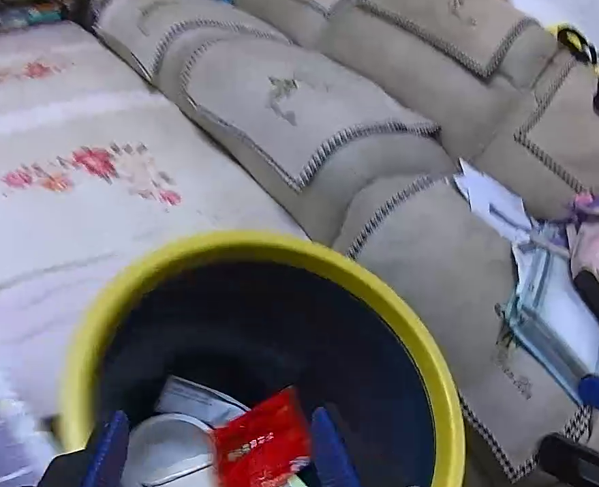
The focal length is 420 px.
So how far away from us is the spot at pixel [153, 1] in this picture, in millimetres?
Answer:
1360 millimetres.
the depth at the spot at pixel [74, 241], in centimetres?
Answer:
78.6 centimetres.
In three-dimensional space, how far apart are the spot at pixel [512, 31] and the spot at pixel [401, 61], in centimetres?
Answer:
41.2 centimetres.
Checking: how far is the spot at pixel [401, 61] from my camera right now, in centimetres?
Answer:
130.9 centimetres.
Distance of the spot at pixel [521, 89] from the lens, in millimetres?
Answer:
1130 millimetres.
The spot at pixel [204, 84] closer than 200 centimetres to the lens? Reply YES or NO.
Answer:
YES.
